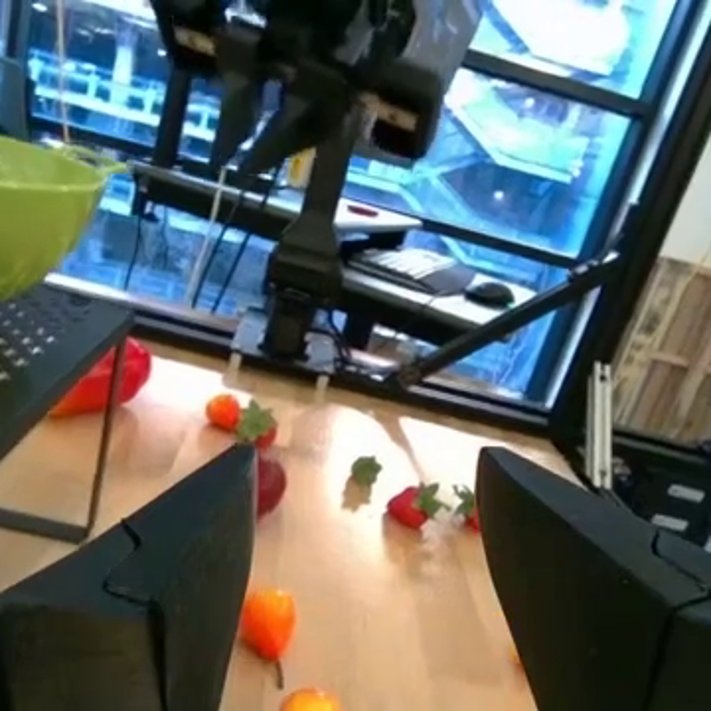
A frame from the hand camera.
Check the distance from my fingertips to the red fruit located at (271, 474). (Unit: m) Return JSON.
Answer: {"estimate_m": 0.362}
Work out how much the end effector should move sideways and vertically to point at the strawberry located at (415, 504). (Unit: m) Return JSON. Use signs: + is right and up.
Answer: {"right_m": 0.076, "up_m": -0.225}
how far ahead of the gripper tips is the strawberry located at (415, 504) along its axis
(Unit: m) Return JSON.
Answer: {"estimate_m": 0.343}
